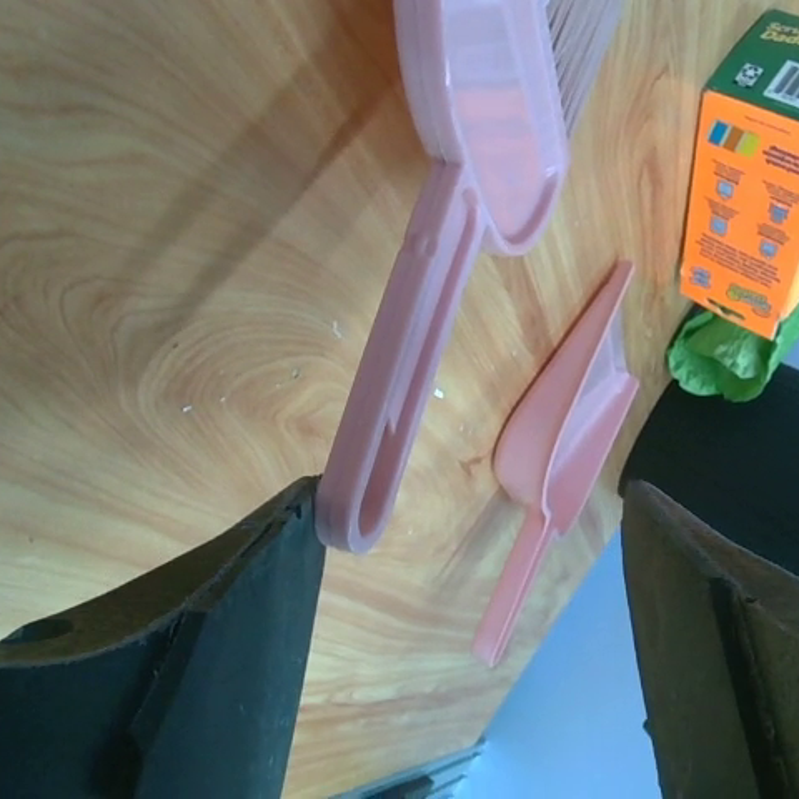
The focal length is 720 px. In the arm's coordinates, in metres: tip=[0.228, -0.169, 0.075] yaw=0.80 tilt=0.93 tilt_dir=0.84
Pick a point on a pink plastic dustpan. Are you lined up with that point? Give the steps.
Pink plastic dustpan: pixel (558, 423)
Going straight down, the gripper lands at: (246, 346)
Gap right in the picture ≈ 0.129 m
Gap up in the picture ≈ -0.137 m
Picture right, in the arm's axes = (cos(yaw), sin(yaw)) = (cos(0.80), sin(0.80)) = (0.697, 0.717)
Picture up, in the arm's axes = (-sin(yaw), cos(yaw)) = (-0.717, 0.697)
Move = gap right × picture right + gap up × picture up = 0.129 × (0.697, 0.717) + (-0.137) × (-0.717, 0.697) = (0.188, -0.003) m
New position = tip + move = (0.228, -0.169) + (0.188, -0.003) = (0.416, -0.172) m
Length of the move = √(0.188² + (-0.003)²) = 0.188 m
Lined up (within 0.02 m)? 0.188 ≥ 0.02, so no
